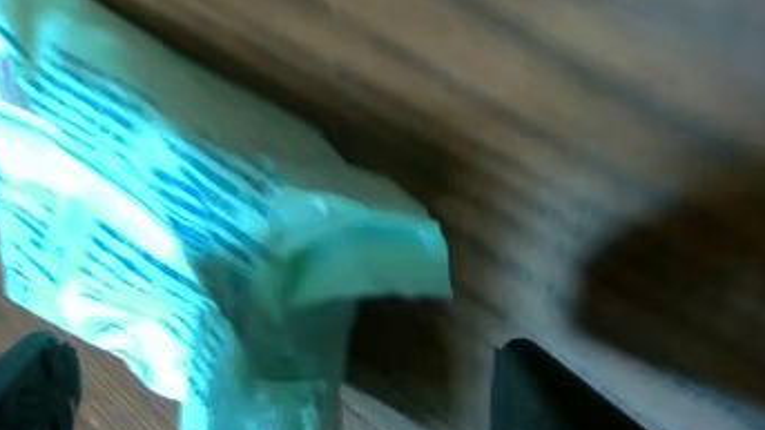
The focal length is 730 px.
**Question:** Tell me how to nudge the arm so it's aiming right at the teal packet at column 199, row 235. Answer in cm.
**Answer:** left by 1.3 / up by 1.8

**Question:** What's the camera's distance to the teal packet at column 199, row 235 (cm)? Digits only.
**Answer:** 9.3

